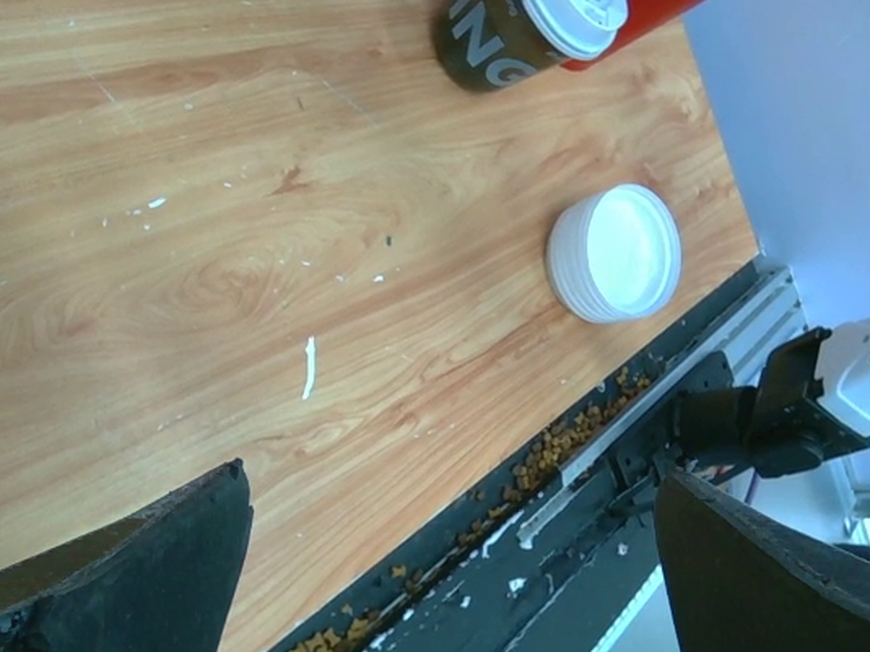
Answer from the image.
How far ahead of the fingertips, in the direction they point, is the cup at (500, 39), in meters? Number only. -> 0.344
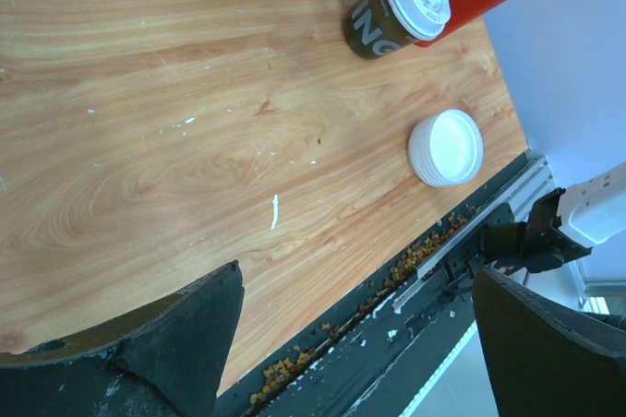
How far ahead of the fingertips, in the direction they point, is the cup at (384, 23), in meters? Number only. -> 0.342
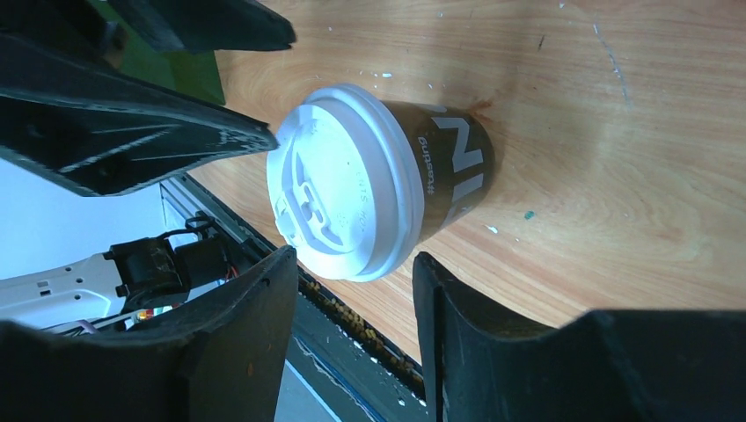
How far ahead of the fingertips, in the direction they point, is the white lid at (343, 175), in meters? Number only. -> 0.025
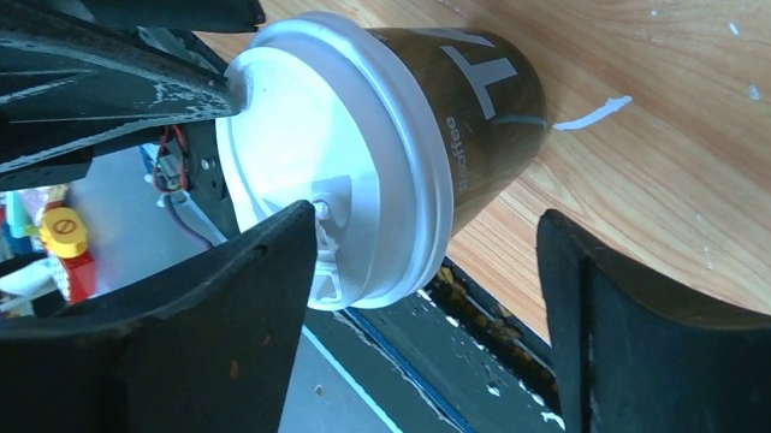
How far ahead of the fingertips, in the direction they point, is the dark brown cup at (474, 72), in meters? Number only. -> 0.041
